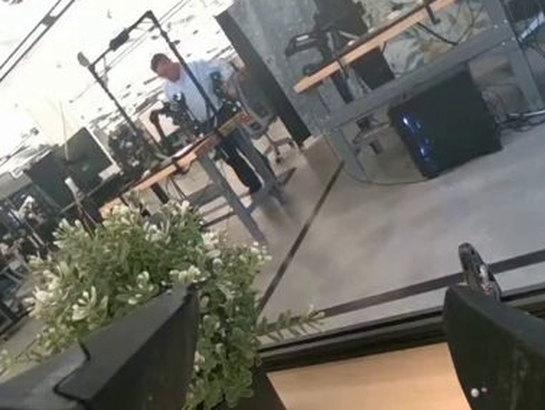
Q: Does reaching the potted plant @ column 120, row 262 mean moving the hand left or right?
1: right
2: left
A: 2
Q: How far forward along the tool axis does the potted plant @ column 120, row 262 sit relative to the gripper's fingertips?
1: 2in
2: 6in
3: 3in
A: 2
